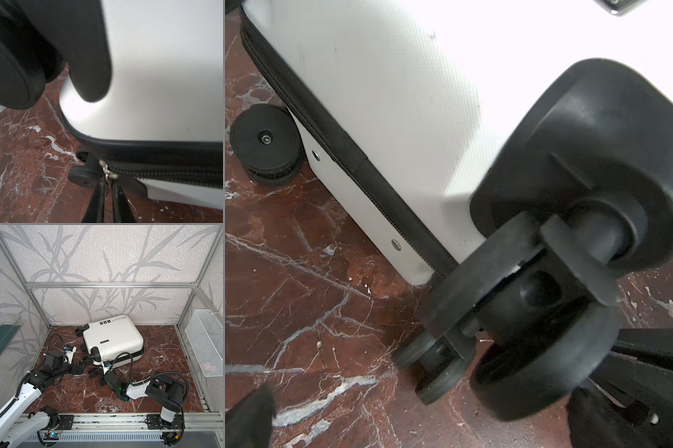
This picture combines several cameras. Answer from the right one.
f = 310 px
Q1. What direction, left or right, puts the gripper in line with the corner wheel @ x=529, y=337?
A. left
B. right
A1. B

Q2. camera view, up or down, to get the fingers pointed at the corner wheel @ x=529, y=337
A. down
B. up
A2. B

